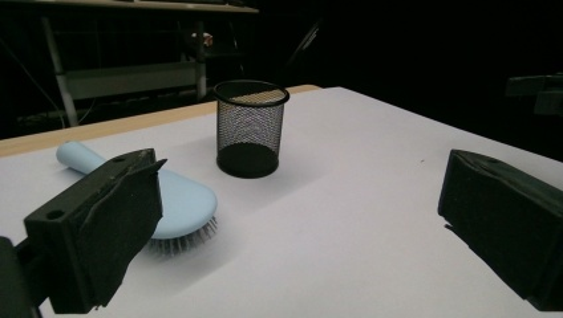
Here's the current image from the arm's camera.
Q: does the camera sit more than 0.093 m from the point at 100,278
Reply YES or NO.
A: NO
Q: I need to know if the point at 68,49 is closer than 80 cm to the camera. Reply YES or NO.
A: NO
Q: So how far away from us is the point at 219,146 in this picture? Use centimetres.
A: 35.6 cm
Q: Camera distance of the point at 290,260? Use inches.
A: 10.2 in
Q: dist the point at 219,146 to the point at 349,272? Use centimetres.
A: 20.6 cm
